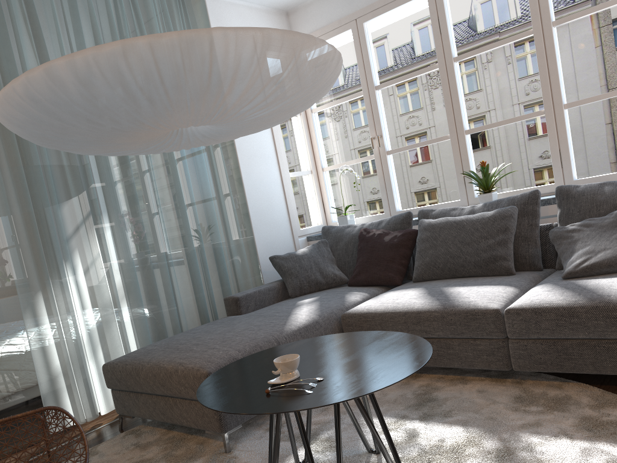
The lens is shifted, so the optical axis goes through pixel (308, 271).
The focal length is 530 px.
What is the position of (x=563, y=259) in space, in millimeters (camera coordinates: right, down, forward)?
(1348, -64, 2814)

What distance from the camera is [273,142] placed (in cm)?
450

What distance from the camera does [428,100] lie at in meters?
60.8

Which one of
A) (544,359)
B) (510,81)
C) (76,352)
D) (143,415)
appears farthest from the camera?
(510,81)

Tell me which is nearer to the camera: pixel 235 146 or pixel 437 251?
pixel 437 251

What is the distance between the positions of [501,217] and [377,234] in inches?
35.1

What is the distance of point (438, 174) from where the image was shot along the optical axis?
61872mm

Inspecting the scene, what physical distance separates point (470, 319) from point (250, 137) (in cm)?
250

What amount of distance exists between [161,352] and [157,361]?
0.41ft

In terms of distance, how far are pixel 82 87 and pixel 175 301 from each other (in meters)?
2.07

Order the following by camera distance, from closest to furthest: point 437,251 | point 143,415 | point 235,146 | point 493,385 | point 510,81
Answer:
1. point 493,385
2. point 143,415
3. point 437,251
4. point 235,146
5. point 510,81

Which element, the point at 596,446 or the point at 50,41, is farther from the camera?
the point at 50,41

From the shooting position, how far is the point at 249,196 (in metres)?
4.24

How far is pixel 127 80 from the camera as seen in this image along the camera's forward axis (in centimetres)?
173

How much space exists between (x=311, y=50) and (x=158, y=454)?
1.95 meters

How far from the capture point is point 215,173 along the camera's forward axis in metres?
3.99

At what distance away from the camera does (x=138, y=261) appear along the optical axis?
3456mm

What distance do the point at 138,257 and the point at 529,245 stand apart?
2.43 m

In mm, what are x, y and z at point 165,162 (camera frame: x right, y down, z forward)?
(-982, -751, 3670)

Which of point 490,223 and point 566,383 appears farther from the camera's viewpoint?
point 490,223

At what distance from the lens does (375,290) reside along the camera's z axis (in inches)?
139

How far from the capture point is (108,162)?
3350 millimetres

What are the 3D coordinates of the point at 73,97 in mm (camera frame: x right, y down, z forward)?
(-785, -581, 1778)
